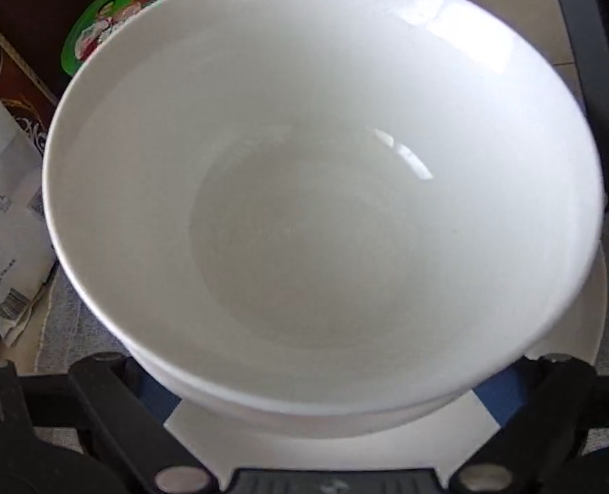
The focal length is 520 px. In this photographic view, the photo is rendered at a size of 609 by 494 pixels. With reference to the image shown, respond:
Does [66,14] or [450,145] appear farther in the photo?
[66,14]

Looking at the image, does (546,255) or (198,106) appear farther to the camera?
(198,106)

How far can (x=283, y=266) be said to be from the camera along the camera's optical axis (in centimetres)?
13.1

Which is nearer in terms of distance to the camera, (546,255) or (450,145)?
(546,255)

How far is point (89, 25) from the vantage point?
0.962 feet

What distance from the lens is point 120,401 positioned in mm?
85

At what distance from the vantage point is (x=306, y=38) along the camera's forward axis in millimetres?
129

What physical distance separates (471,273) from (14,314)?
0.28 m

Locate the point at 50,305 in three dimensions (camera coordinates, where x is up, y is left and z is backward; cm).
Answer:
(-3.8, 15.4, -28.5)

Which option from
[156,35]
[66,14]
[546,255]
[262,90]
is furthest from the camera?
[66,14]

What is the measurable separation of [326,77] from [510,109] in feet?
0.17

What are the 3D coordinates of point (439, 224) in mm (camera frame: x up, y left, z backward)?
(6, -34, -128)

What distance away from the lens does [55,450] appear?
0.07 m

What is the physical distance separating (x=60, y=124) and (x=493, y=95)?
0.10 meters

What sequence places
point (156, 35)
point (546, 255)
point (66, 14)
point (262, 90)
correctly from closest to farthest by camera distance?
point (546, 255) < point (156, 35) < point (262, 90) < point (66, 14)

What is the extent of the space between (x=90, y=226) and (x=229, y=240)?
0.04 metres

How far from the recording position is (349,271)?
5.13 inches

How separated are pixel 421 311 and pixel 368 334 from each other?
1.4 cm

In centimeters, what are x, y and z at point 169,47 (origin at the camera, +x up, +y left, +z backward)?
(4.9, 3.4, -11.7)

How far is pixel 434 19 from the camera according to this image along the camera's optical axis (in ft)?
0.38

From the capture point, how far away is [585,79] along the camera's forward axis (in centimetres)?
9.5

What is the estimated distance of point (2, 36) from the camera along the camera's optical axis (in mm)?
262
